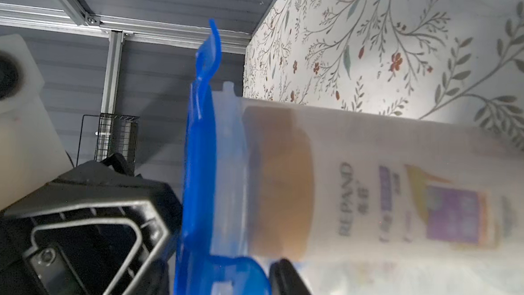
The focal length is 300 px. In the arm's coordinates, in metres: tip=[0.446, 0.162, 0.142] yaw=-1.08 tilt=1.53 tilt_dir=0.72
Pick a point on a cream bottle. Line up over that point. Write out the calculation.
Cream bottle: pixel (410, 208)
Where the gripper would land: (317, 283)
Offset right in the picture ≈ 0.018 m
Offset up in the picture ≈ 0.019 m
Picture right, in the arm's axes = (cos(yaw), sin(yaw)) = (cos(-1.08), sin(-1.08)) = (0.471, -0.882)
Picture up, in the arm's axes = (-sin(yaw), cos(yaw)) = (0.882, 0.471)
Move = offset right · picture right + offset up · picture up = 0.018 · (0.471, -0.882) + 0.019 · (0.882, 0.471) = (0.025, -0.007) m
Target = tip + move = (0.446, 0.162) + (0.025, -0.007) = (0.471, 0.155) m
Length of the move = √(0.025² + (-0.007)²) = 0.026 m
Lined up to begin with (within 0.02 m)? 0.026 ≥ 0.02, so no
